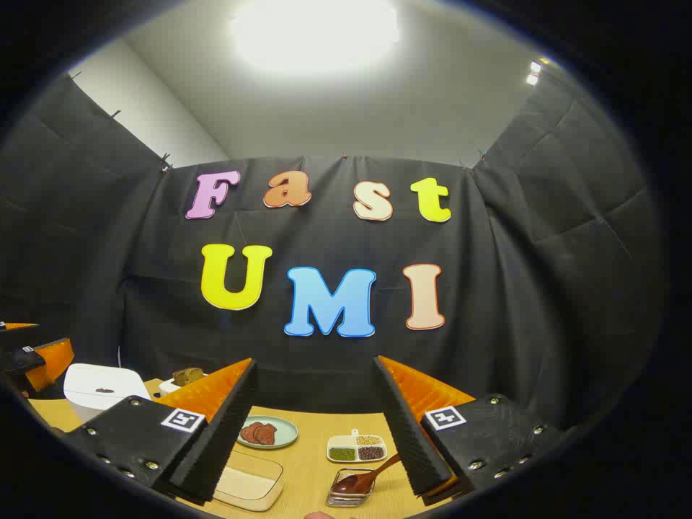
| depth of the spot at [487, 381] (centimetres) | 64.2 |
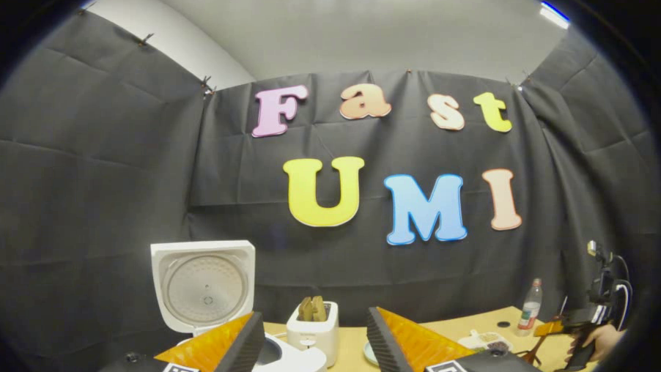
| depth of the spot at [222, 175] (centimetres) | 111.6 |
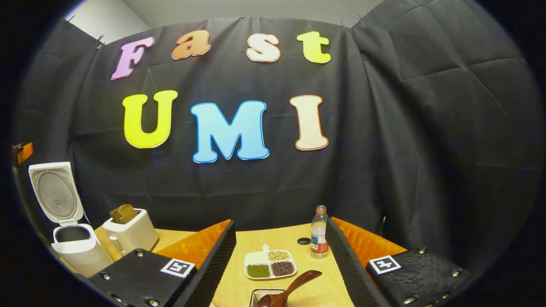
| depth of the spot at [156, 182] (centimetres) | 72.0 |
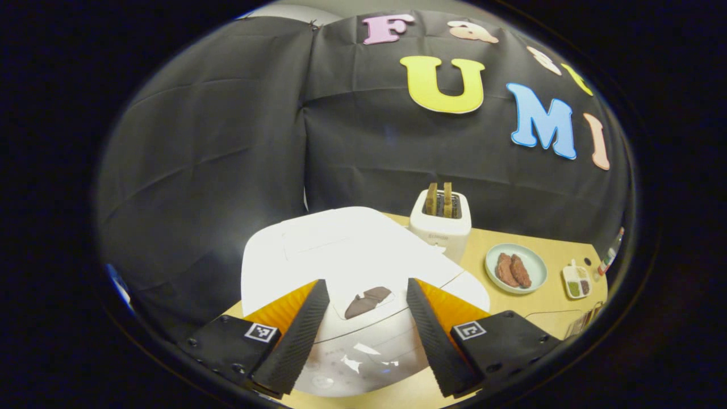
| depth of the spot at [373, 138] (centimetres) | 72.3 |
